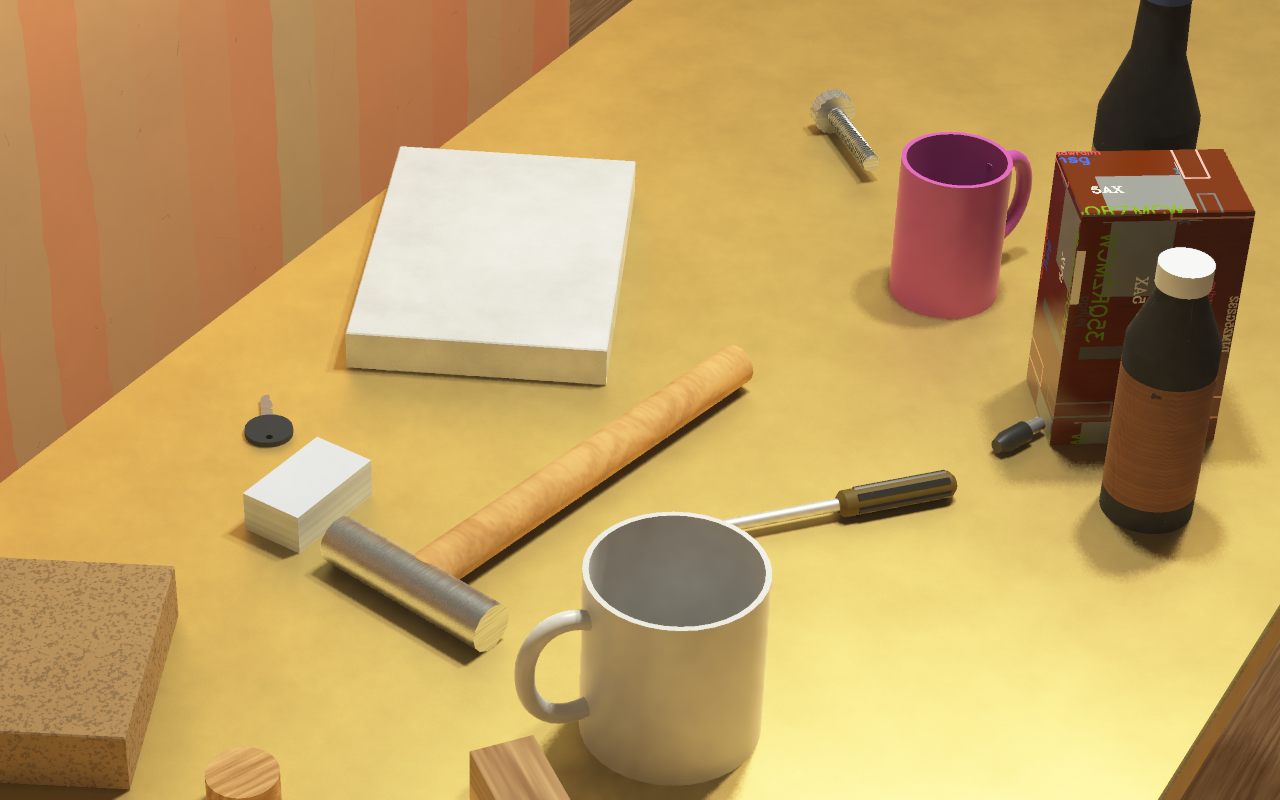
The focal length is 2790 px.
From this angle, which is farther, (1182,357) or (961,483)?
(961,483)

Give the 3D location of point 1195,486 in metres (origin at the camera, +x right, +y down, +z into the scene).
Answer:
(0.304, 0.047, 1.524)

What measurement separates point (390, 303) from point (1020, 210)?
15.67 inches

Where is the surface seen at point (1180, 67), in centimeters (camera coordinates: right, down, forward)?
(31.0, -19.1, 160.0)

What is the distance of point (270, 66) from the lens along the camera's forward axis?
2.062m

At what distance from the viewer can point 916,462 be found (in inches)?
61.98

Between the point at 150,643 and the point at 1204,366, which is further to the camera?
the point at 1204,366

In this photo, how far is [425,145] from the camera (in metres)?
2.301

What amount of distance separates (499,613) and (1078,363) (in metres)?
0.368

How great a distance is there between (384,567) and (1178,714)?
1.354 ft

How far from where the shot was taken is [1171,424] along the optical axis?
1484 mm

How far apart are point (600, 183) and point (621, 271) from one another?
3.22 inches

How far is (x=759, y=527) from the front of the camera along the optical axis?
4.990 ft

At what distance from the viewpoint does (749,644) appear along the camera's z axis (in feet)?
4.335

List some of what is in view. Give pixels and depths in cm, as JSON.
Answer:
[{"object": "bolt", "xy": [839, 120], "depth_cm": 185.3}, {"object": "key", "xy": [268, 427], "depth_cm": 157.7}]

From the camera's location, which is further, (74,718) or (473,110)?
(473,110)

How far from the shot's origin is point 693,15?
2011mm

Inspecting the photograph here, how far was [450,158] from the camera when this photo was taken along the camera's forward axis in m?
1.785
